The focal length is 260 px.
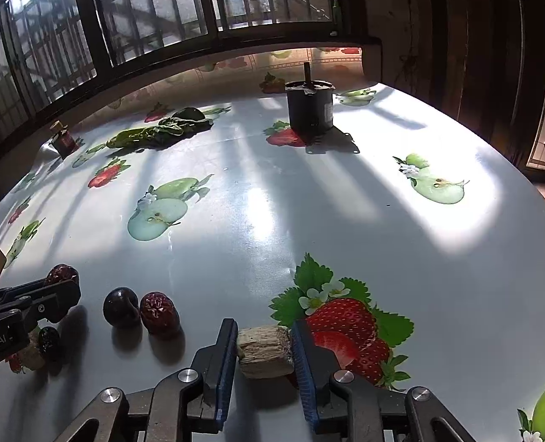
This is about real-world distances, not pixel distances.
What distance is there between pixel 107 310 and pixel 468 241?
0.25 meters

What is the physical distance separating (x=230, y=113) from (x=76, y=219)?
11.42 inches

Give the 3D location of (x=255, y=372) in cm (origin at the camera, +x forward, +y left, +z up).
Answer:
(10.1, 0.7, -6.7)

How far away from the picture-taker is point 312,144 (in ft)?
0.94

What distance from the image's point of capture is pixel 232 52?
974mm

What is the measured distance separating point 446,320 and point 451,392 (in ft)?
0.14

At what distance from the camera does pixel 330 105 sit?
11.65 inches

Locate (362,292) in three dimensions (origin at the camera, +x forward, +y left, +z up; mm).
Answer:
(139, -52, -40)

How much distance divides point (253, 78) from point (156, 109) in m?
0.23

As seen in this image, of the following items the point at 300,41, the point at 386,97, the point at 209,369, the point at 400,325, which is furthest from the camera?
the point at 300,41

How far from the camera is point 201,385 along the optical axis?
69 mm

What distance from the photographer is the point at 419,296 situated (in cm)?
13.1

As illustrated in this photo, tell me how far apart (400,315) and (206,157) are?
25.5 centimetres

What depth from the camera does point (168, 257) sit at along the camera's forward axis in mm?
178

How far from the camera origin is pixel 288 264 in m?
0.16

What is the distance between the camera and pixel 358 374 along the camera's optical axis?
0.10 m

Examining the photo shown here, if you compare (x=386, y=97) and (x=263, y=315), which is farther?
(x=386, y=97)

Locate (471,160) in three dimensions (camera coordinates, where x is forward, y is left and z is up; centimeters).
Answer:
(19.1, -18.9, 6.7)

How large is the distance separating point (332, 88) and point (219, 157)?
16.4cm

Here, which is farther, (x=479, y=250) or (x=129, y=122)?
(x=129, y=122)

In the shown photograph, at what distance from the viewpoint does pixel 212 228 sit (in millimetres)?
196

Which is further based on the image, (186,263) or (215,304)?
(186,263)

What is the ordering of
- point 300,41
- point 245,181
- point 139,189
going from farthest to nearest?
point 300,41 > point 139,189 > point 245,181
